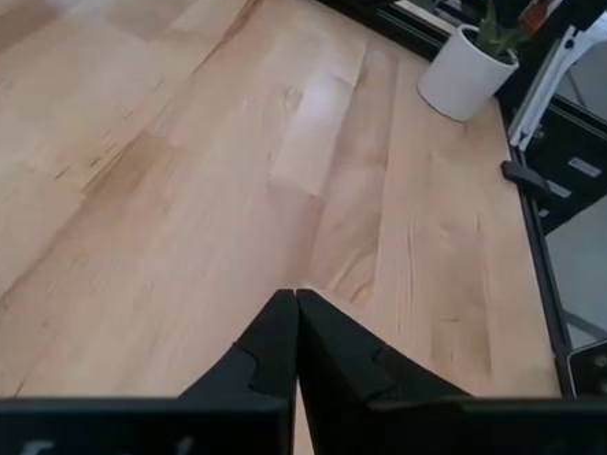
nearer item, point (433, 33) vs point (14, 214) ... point (14, 214)
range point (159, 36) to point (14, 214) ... 22.9 cm
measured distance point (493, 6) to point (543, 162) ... 25.4 cm
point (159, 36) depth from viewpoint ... 38.0 cm
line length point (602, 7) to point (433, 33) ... 17.9 cm
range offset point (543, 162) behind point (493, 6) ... 16.0 cm
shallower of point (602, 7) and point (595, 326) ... point (602, 7)
